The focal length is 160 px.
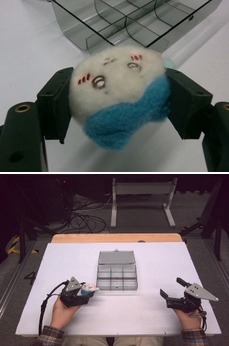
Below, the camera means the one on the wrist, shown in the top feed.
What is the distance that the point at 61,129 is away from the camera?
76 mm

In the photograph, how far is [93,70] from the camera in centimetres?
7.9

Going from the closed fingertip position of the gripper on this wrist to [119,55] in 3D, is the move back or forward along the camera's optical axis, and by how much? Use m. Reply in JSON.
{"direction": "back", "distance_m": 0.026}

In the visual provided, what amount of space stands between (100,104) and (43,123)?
0.029m

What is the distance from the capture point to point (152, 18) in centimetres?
22.6

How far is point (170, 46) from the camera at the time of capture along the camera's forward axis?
18.9 centimetres

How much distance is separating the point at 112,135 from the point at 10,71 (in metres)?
0.158

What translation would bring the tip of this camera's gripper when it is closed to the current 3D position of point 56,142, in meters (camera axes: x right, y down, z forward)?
(-0.049, 0.053, 0.023)

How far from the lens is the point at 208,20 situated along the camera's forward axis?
0.231m

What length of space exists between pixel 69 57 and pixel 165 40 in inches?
4.25

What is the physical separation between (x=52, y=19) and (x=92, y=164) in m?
0.204

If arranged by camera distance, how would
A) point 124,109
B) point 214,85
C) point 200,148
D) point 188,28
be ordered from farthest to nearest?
1. point 188,28
2. point 214,85
3. point 200,148
4. point 124,109

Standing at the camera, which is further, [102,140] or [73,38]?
[73,38]

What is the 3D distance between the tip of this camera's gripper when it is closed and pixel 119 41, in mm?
105

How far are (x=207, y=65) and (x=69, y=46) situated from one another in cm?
16.8

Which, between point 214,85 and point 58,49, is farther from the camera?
point 58,49

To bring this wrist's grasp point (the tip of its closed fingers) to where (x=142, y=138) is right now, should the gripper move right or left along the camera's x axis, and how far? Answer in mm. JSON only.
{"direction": "right", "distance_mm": 24}

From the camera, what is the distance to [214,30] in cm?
21.9

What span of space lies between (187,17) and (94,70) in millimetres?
129

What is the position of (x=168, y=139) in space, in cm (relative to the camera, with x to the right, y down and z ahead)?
(4.6, 4.6, 13.5)

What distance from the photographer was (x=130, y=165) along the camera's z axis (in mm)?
124

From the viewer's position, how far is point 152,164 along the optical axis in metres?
0.124

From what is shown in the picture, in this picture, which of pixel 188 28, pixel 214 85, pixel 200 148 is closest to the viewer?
pixel 200 148

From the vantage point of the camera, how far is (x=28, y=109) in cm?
6.7

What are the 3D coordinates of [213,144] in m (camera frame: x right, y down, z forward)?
(0.043, 0.025, 0.069)

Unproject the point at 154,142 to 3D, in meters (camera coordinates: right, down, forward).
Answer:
(0.034, 0.048, 0.134)
